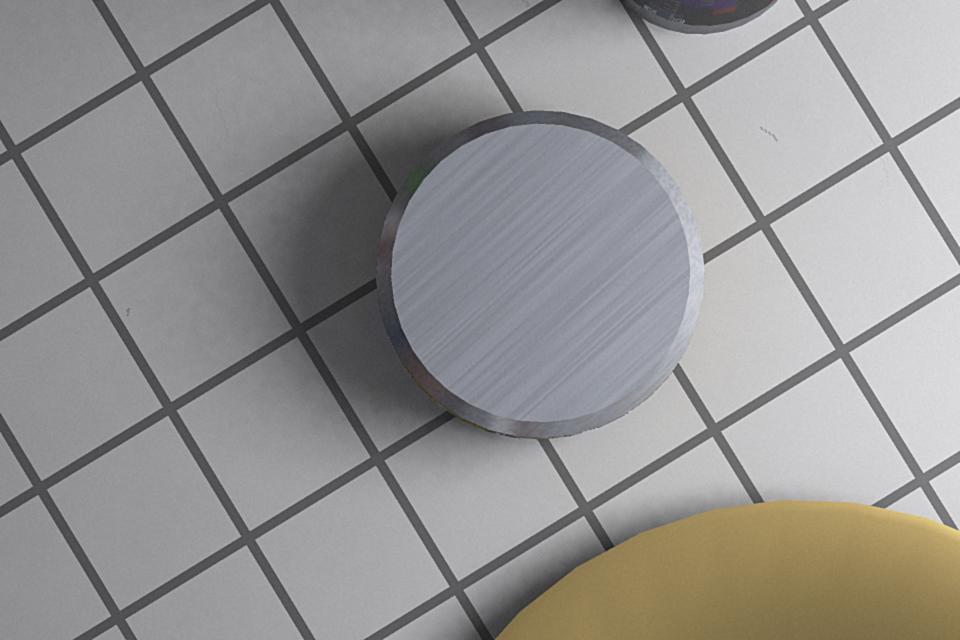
**Question:** distance camera the can near <539, 274>
Report lengths in cm.
**Answer:** From the lens, the can near <539, 274> is about 71.7 centimeters away.

**Question:** is the spot at pixel <628, 117> closer than 150 centimeters to the camera
True or false?
**Answer:** True

**Question:** Measure the spot at pixel <635, 283> to the can near <539, 274>, straight line. Report lengths in cm.
**Answer:** The Euclidean distance from the spot at pixel <635, 283> to the can near <539, 274> measures 2.5 centimeters.

